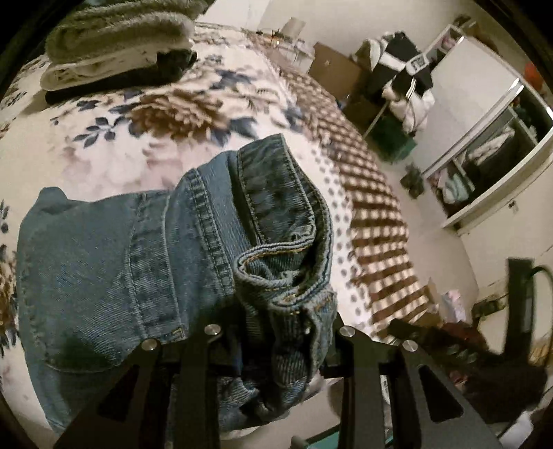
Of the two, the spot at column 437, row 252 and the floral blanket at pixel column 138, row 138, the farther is the spot at column 437, row 252.
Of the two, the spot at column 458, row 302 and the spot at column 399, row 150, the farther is the spot at column 399, row 150.
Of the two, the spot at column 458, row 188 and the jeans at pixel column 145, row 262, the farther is the spot at column 458, row 188.
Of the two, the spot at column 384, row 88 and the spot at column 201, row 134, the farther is the spot at column 384, row 88.
